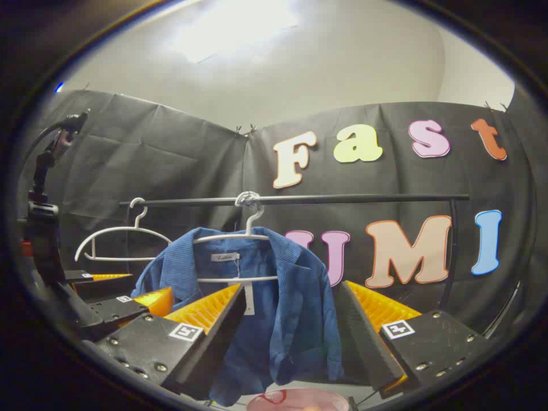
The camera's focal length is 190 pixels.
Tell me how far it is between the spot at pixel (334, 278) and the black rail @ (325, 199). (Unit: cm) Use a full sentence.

The spot at pixel (334, 278) and the black rail @ (325, 199) sit about 50.3 cm from each other.

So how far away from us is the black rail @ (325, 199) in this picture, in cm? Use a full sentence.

From the look of it, the black rail @ (325, 199) is 32.6 cm from the camera.

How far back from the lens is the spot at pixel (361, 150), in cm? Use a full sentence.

The z-distance from the camera to the spot at pixel (361, 150) is 74.9 cm.

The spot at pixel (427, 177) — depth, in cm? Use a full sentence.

Seen from the camera, the spot at pixel (427, 177) lies at a depth of 53.6 cm.

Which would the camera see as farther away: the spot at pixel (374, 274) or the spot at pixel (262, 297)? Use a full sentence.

Between the spot at pixel (374, 274) and the spot at pixel (262, 297), the object deeper in the scene is the spot at pixel (374, 274).

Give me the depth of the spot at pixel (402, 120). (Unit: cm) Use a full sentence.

The spot at pixel (402, 120) lies at roughly 65.5 cm from the camera.

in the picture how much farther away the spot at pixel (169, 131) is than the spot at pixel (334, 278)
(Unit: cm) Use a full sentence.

The spot at pixel (169, 131) is farther from the camera than the spot at pixel (334, 278) by 16.2 cm.

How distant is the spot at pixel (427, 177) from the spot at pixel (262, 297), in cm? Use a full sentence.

From the spot at pixel (262, 297) to the spot at pixel (427, 177) it is 75.7 cm.

